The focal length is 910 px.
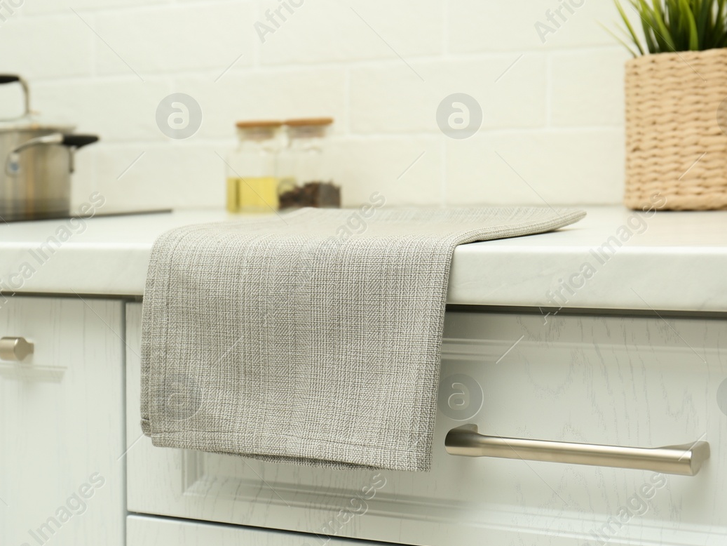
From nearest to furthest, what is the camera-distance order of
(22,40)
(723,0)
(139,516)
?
1. (139,516)
2. (723,0)
3. (22,40)

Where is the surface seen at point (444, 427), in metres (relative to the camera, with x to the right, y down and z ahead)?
(0.06, 0.11, 0.63)

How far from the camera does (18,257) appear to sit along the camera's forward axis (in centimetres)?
70

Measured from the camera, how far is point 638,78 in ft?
3.44

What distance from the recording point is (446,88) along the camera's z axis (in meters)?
1.26

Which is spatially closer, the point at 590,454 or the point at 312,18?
the point at 590,454

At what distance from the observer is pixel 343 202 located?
131cm

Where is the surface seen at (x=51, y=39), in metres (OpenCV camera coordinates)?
(-0.51, -0.38, 1.44)

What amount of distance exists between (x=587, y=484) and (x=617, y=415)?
50 millimetres

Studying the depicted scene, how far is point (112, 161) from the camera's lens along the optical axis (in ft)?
4.68

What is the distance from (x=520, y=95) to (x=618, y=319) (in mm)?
690

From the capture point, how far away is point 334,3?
130cm

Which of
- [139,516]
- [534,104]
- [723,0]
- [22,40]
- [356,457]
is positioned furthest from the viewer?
[22,40]

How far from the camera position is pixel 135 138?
1409mm

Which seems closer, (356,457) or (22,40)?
(356,457)

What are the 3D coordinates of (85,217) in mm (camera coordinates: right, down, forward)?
(-350, -70, 1123)

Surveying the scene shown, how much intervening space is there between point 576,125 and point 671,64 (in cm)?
20

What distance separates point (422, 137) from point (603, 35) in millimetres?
271

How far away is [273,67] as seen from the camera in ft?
4.38

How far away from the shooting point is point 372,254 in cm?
58

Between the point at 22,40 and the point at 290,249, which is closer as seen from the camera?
the point at 290,249

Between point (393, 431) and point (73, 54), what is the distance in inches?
42.9

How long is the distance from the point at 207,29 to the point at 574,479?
989 mm
